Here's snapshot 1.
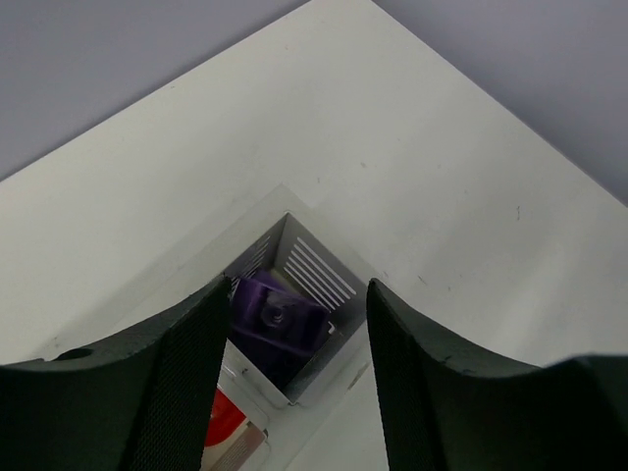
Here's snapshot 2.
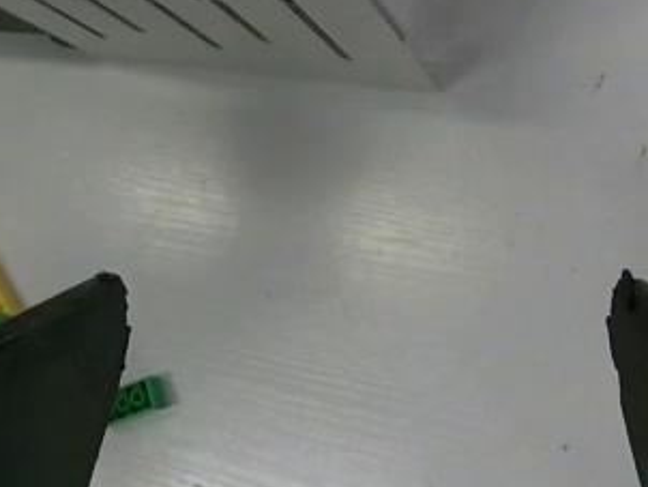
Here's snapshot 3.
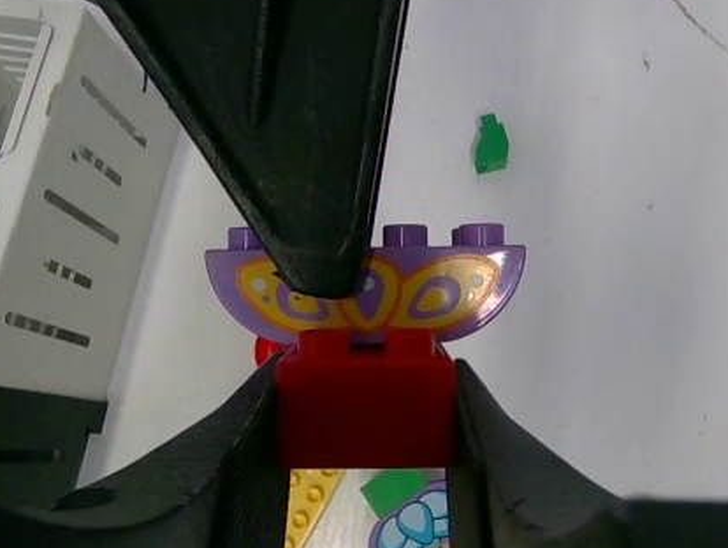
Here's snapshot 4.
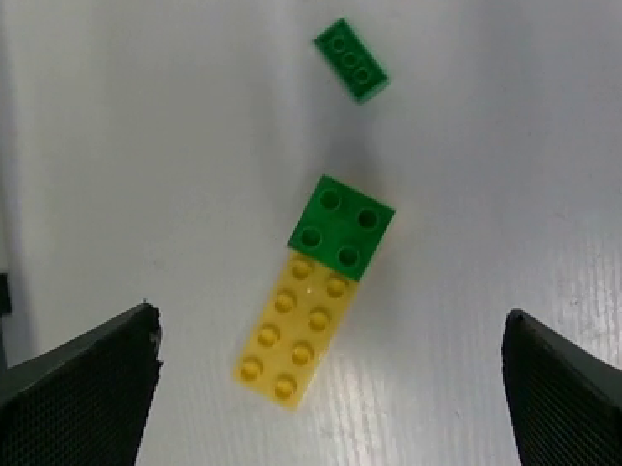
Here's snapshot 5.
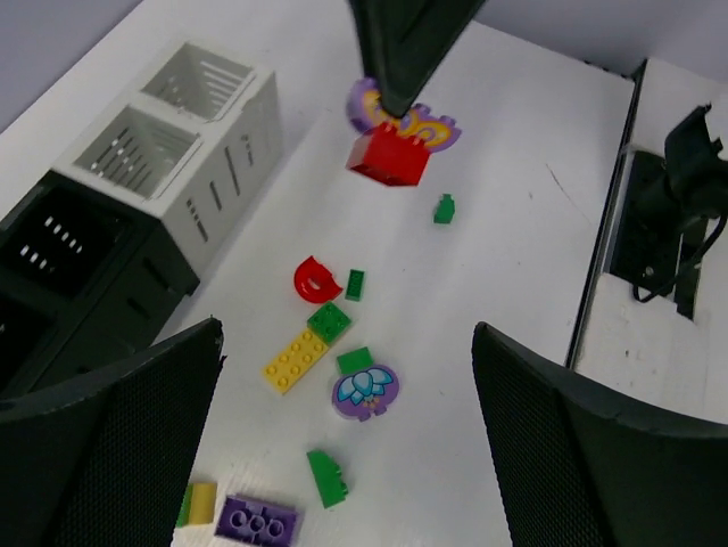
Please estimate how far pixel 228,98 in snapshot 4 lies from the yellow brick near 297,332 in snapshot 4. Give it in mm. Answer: 104 mm
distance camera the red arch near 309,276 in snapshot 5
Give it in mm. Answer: 471 mm
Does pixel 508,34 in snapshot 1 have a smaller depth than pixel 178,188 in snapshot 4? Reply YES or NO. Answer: NO
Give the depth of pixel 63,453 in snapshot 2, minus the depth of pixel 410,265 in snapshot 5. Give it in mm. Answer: -373 mm
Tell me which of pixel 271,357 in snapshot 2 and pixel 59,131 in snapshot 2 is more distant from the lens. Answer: pixel 59,131 in snapshot 2
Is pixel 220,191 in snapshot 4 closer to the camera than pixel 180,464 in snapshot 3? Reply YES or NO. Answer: NO
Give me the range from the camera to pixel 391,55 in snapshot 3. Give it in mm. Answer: 124 mm
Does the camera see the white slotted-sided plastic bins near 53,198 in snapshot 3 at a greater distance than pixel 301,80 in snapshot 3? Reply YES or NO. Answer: YES
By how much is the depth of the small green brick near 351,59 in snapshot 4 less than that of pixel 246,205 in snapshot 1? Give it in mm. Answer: 96 mm
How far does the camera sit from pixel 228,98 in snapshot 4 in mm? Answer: 285 mm
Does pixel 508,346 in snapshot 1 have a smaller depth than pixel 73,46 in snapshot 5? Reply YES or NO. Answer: YES
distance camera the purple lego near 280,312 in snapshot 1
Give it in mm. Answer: 242 mm
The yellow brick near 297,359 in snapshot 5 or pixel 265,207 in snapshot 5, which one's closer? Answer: the yellow brick near 297,359 in snapshot 5
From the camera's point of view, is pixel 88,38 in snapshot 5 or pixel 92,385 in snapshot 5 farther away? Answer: pixel 88,38 in snapshot 5
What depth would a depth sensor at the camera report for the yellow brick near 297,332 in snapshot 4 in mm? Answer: 275 mm
